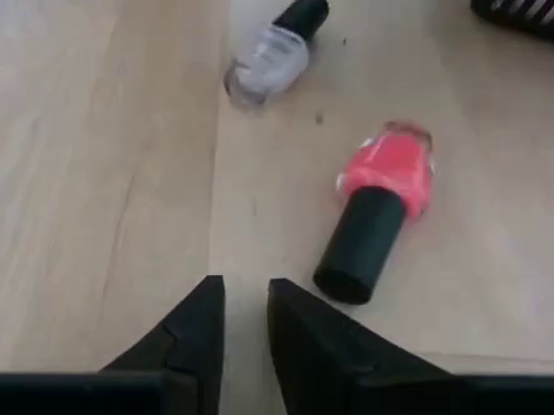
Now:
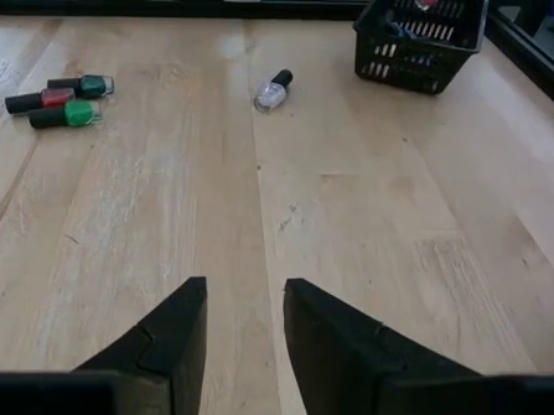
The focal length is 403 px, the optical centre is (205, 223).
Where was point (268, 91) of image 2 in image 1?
[264, 52]
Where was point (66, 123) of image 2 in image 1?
out of view
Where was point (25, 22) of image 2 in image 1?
out of view
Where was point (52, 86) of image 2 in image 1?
out of view
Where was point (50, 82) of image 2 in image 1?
out of view
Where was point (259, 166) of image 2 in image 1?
hidden
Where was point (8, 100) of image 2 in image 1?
out of view
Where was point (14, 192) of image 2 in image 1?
out of view
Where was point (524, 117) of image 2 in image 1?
out of view
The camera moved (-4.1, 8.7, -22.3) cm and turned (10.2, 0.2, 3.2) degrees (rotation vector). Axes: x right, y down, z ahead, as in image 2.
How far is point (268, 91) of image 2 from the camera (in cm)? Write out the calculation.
Same point in image 1: (264, 52)
Lens distortion: small
With the camera's turn undone = (264, 52) rotated by (-10.2, -0.2, -3.2) degrees = (252, 129)
Disparity in y = 129 − 91 = 38 px
Pixels from centre = 129 − 223 = -94 px
Depth = (focal length × move down − pixels from centre × move ahead) ÷ disparity = (403 × 8.7 − (-94) × (-22.3)) ÷ 38 = (3506.1 − 2096.2) ÷ 38 = 1409.9 ÷ 38 = 37.1 cm
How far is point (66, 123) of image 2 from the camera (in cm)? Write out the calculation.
Same point in image 1: out of view, so can't triangulate
Estimated depth ≈ 35.8 cm
